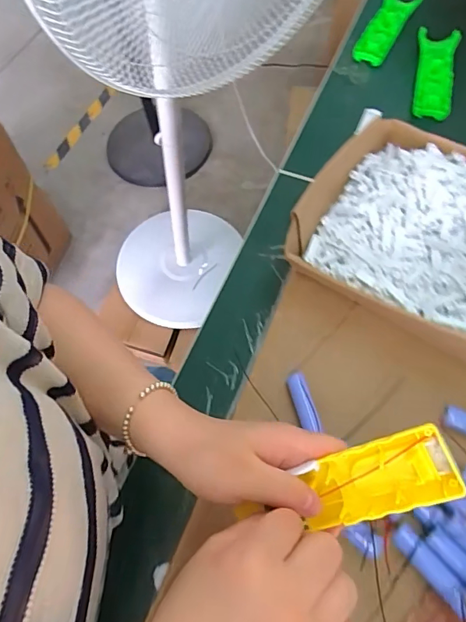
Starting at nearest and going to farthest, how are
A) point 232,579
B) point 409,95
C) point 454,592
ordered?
point 232,579 → point 454,592 → point 409,95

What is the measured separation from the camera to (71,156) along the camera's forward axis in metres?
1.50

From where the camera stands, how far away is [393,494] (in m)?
0.29

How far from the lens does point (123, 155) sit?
4.771ft

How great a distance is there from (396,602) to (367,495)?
0.12 meters

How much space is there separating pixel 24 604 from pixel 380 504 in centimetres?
20.5

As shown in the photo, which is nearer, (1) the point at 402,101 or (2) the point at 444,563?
(2) the point at 444,563

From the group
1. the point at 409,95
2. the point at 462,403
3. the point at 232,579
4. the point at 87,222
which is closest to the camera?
the point at 232,579

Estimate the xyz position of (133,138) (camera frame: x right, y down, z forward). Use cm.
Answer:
(-33.6, -58.9, 145.6)

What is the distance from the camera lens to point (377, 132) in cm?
51.0

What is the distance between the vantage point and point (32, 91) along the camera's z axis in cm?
168.4

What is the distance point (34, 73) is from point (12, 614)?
2.00m

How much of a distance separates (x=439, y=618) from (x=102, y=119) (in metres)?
1.59

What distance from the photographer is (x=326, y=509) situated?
29.4cm

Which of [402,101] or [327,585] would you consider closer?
[327,585]

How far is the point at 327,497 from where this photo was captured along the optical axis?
29.8 cm

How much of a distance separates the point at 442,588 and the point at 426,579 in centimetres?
1.1

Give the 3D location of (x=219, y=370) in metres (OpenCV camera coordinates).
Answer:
(-0.014, 0.058, 0.463)

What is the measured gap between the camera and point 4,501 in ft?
0.73

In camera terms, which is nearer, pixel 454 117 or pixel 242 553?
pixel 242 553

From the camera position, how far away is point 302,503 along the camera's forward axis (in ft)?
0.94

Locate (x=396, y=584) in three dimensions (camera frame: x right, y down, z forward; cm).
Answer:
(12.4, 20.6, 36.2)

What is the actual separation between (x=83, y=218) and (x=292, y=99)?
0.79 meters
